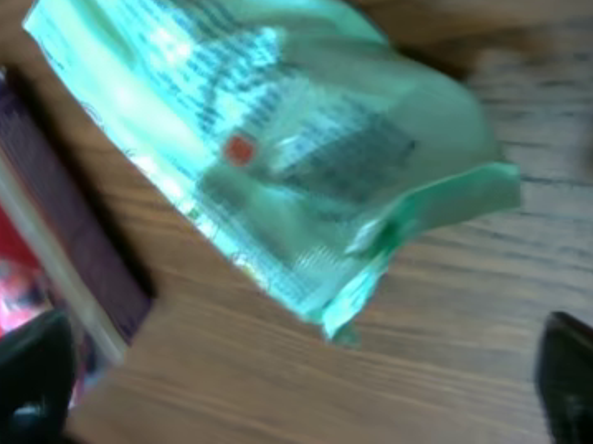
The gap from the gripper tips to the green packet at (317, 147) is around 35 mm.
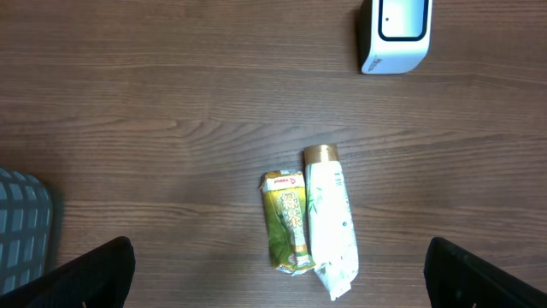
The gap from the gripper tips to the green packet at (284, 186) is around 278 mm.
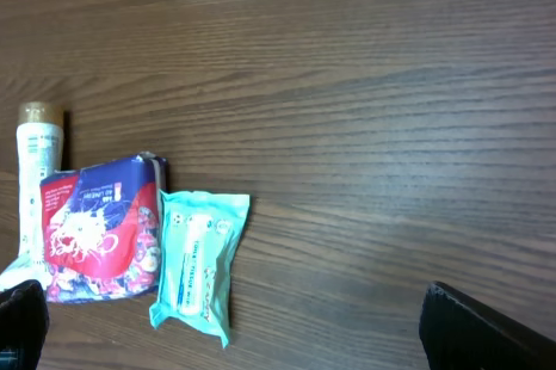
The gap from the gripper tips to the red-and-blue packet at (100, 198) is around 278 mm.
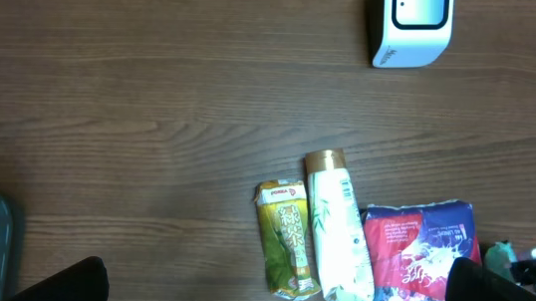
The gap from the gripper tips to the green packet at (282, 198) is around 276 mm.
